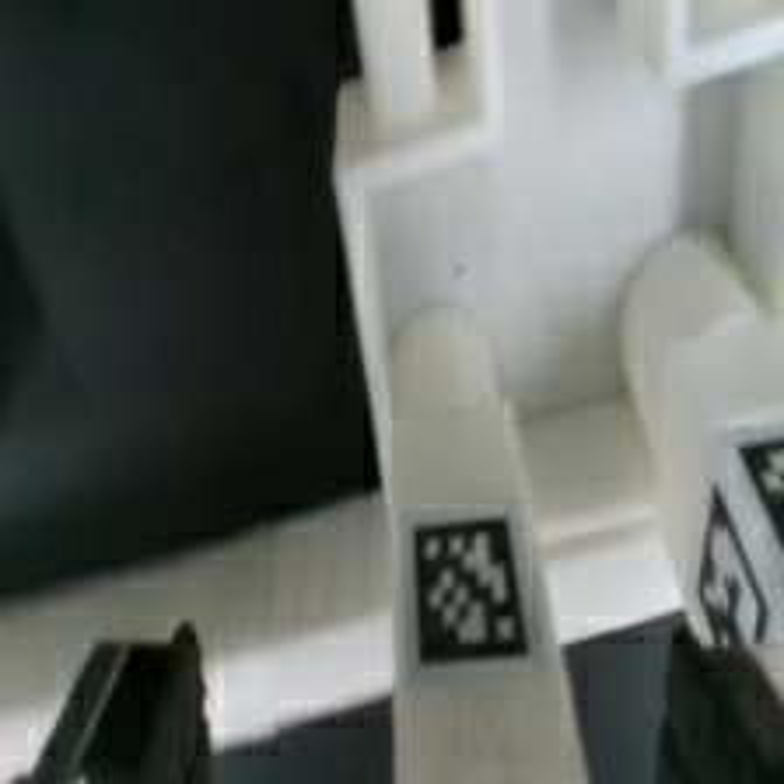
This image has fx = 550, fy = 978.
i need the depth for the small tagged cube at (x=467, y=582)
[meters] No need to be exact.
0.12 meters

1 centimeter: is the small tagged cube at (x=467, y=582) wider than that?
yes

